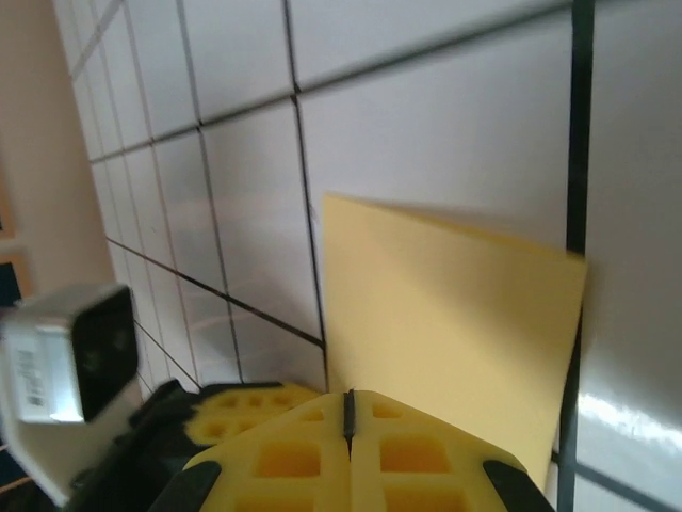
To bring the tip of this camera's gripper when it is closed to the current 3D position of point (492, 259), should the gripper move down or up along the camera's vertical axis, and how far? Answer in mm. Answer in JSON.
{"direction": "up", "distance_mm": 35}

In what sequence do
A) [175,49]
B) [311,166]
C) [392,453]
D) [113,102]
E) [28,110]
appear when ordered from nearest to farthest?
1. [392,453]
2. [311,166]
3. [175,49]
4. [113,102]
5. [28,110]

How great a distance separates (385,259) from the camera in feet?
0.445

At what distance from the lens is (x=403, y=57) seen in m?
0.112

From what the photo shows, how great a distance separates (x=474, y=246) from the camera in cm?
10.8

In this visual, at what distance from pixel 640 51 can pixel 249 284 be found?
7.43 inches

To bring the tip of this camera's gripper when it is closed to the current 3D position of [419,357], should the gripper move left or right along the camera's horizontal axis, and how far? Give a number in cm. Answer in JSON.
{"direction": "right", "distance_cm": 2.3}

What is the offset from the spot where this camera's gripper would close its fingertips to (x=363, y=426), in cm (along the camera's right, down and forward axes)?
(0.2, -0.5, -1.9)

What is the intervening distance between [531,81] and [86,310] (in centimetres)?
15.4

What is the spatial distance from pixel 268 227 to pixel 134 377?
0.087m

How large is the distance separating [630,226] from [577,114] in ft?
0.079

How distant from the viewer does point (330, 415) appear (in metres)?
0.078

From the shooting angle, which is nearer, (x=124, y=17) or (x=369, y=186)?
(x=369, y=186)

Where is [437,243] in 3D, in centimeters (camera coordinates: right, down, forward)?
(2.7, -0.5, 11.7)

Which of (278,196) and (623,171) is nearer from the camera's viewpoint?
(623,171)

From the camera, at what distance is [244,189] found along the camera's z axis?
0.673 feet

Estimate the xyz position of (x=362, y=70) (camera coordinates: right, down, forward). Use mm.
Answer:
(7, -56, 125)

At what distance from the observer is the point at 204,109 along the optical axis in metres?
0.222

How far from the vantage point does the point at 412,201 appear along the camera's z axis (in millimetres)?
121

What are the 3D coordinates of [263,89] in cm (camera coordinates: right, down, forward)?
(-3.1, -7.0, 17.1)

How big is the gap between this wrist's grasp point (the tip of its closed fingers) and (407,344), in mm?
48

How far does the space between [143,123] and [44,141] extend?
32.9cm

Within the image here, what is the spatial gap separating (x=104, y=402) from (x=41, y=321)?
0.040 metres

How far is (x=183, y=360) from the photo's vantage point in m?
0.375

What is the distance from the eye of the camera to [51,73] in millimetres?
534

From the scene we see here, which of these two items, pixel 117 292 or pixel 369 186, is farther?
pixel 117 292

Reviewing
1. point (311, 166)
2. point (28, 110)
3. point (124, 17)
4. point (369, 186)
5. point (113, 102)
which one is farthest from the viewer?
point (28, 110)
